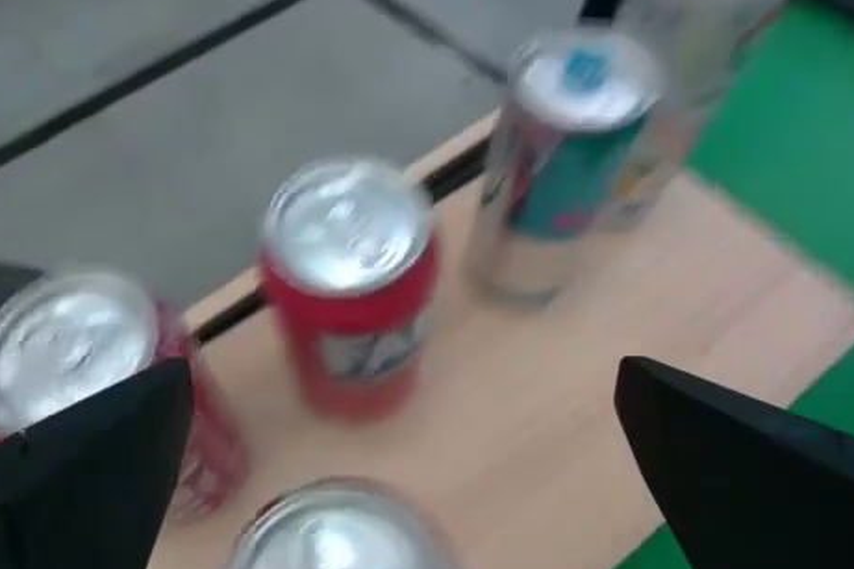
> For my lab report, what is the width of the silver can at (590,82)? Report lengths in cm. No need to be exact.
5cm
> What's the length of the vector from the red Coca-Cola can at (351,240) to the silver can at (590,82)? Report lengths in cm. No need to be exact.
11cm
